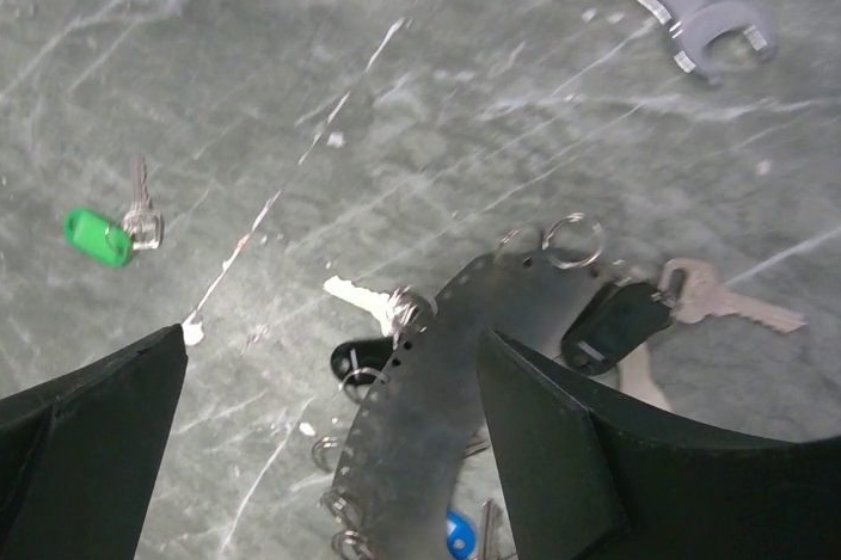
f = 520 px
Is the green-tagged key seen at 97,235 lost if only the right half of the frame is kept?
Yes.
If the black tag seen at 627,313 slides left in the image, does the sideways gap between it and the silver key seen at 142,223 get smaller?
Yes.
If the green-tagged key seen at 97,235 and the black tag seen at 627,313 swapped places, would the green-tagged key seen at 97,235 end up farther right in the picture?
Yes.
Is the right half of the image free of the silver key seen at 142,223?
Yes.
